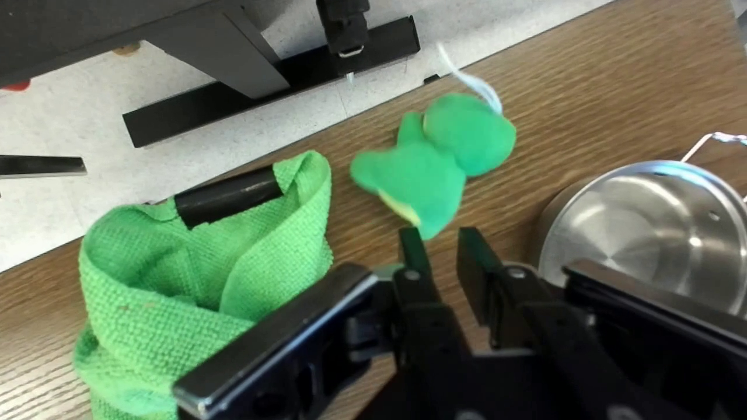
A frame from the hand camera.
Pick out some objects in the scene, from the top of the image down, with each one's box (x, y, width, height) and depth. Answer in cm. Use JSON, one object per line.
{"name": "green plush toy", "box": [351, 52, 165, 188], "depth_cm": 19.1}
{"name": "green cloth", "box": [74, 152, 258, 268], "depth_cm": 15.4}
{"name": "stainless steel pot", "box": [532, 160, 215, 156], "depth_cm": 20.2}

